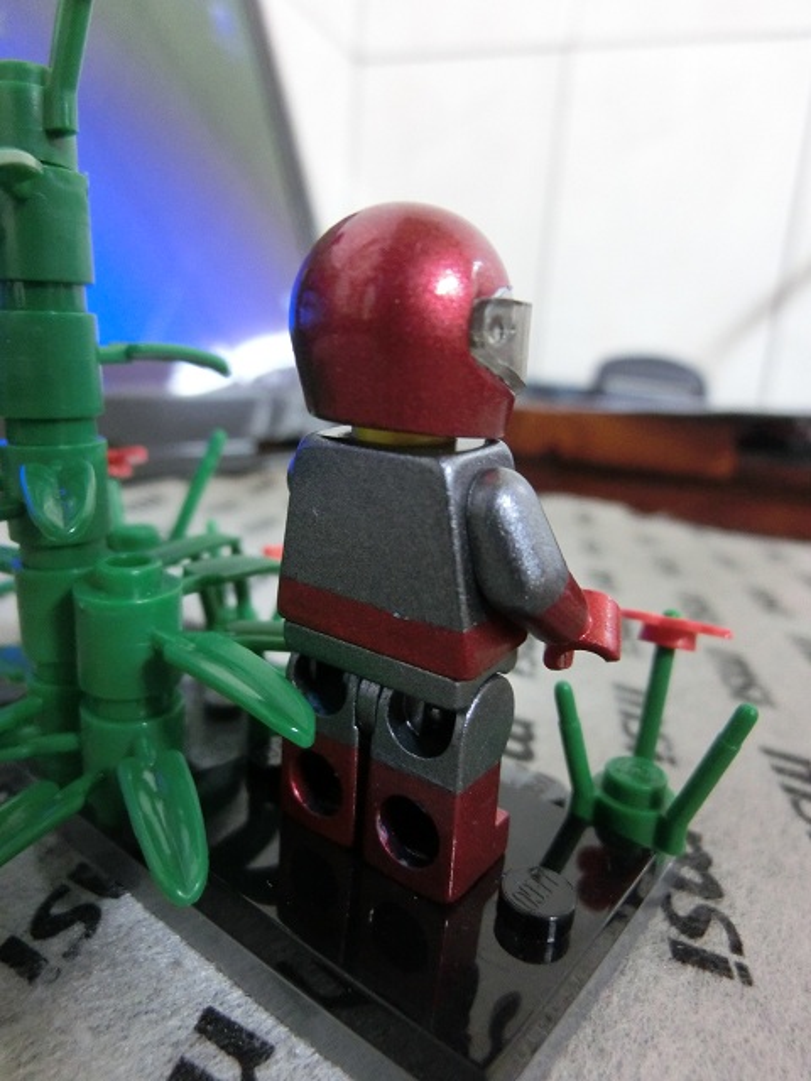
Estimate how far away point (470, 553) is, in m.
0.043
